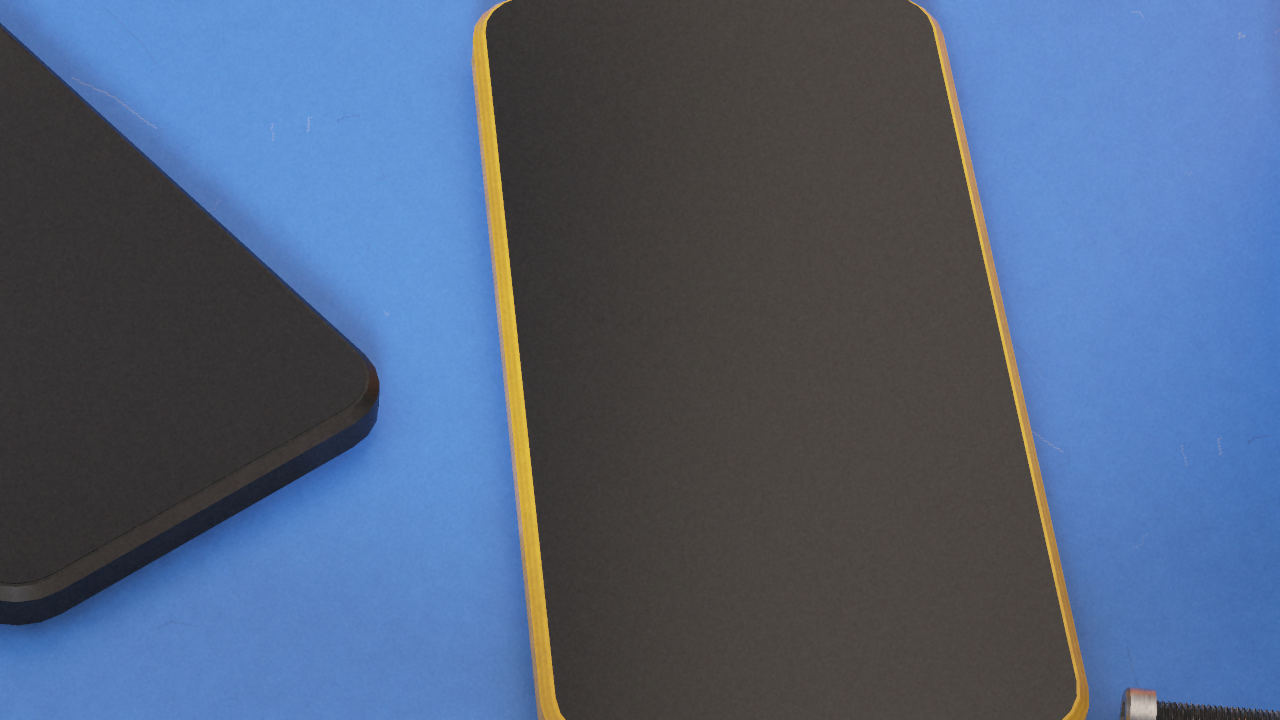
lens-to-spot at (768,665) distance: 56.9 cm.
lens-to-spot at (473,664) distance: 57.6 cm.
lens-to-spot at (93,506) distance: 58.1 cm.
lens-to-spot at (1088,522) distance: 60.3 cm.
